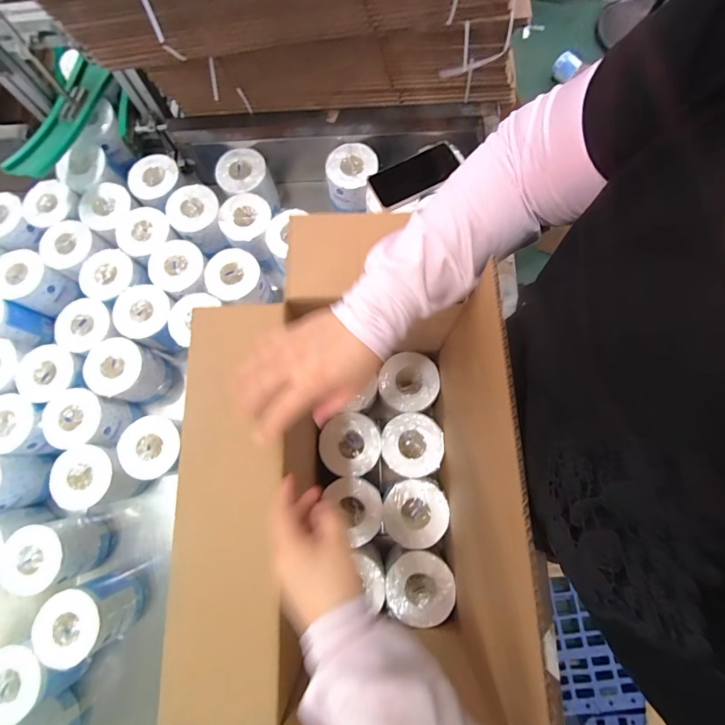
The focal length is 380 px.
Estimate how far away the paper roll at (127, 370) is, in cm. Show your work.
Edges: (82, 370), (172, 370)
Physical span ≈ 16.1 cm
Span in pixels = 172 - 82 = 90 px
Depth = focal length * physical span / span in pixels = 380 * 16.1 / 90 = 68.0 cm
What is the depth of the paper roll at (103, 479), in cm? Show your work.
Edges: (49, 482), (146, 482)
Physical span ≈ 16.6 cm
Span in pixels = 146 - 49 = 97 px
Depth = focal length * physical span / span in pixels = 380 * 16.6 / 97 = 65.0 cm
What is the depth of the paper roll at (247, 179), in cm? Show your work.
Edges: (215, 180), (274, 180)
Physical span ≈ 11.6 cm
Span in pixels = 274 - 215 = 59 px
Depth = focal length * physical span / span in pixels = 380 * 11.6 / 59 = 74.7 cm
